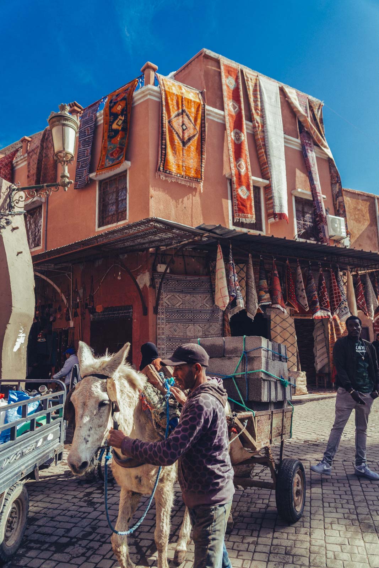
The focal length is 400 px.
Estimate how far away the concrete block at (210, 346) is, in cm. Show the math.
Edge pixels: (193, 342), (224, 341)
Actual span: about 34.0 cm
Apparent span = sqrt((224 - 193)^2 + (342 - 341)^2) = 31 px
Distance = focal length * actual span / apparent span = 400 * 34.0 / 31 = 438.7 cm
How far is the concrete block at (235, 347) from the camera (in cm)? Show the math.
Edge pixels: (224, 346), (245, 346)
Actual span: about 22.6 cm
Apparent span = 245 - 224 = 21 px
Distance = focal length * actual span / apparent span = 400 * 22.6 / 21 = 430.5 cm
